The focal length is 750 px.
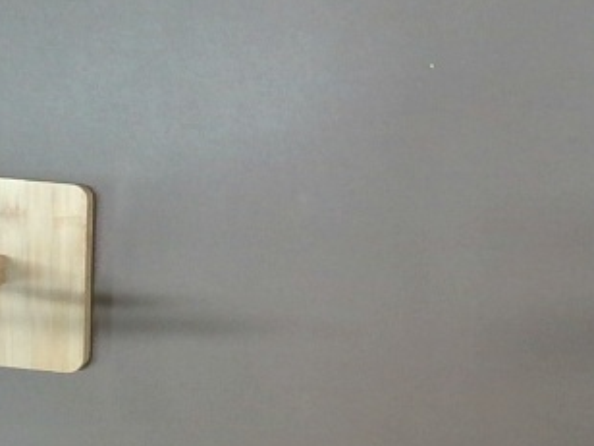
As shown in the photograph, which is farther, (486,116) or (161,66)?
(161,66)

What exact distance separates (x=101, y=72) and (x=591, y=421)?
0.501m

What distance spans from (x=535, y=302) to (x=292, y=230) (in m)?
0.211

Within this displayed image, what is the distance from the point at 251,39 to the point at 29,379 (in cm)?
34.8

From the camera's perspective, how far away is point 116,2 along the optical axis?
63.6 centimetres

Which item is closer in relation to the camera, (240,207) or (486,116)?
(486,116)

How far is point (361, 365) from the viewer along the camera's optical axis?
0.632 metres

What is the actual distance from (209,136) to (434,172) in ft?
0.614

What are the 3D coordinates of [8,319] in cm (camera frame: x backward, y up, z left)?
(-67.0, -8.2, 23.8)

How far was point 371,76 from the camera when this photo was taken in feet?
1.990

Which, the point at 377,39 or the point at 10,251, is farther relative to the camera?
the point at 10,251

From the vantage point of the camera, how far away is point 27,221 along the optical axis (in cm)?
65.8

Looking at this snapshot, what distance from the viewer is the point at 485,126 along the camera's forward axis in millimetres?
594

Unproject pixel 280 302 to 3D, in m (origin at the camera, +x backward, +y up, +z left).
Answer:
(-0.638, -0.067, 0.012)

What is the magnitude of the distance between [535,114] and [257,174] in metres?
0.232

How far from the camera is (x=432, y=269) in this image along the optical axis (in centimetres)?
61.3

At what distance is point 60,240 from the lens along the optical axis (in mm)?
655

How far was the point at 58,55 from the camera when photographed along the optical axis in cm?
64.9

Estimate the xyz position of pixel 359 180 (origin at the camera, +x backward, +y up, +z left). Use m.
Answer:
(-0.617, 0.035, -0.053)

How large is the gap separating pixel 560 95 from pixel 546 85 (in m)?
0.013

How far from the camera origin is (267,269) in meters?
0.637
